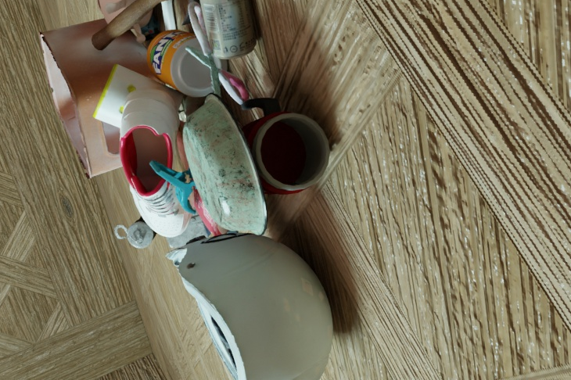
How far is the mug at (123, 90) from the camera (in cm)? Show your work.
Edge pixels: (110, 71), (170, 97)
True size ≈ 9.2 cm
Size in the image = √((170 − 110)² + (97 − 71)²) = 65 px
Focal length ≈ 720 px
Depth = focal length × true size ÷ size in the image = 720 × 9.2 ÷ 65 = 101.9 cm
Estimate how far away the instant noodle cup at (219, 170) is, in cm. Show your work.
Edge pixels: (210, 105), (234, 232)
True size ≈ 18.1 cm
Size in the image = √((234 − 210)² + (232 − 105)²) = 129 px
Depth = focal length × true size ÷ size in the image = 720 × 18.1 ÷ 129 = 101.0 cm
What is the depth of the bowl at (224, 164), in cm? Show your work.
Edge pixels: (211, 93), (257, 235)
True size ≈ 15.5 cm
Size in the image = √((257 − 211)² + (235 − 93)²) = 149 px
Depth = focal length × true size ÷ size in the image = 720 × 15.5 ÷ 149 = 74.9 cm
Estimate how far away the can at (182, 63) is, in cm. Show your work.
Edge pixels: (187, 31), (187, 96)
True size ≈ 8.9 cm
Size in the image = 96 − 31 = 65 px
Depth = focal length × true size ÷ size in the image = 720 × 8.9 ÷ 65 = 98.6 cm
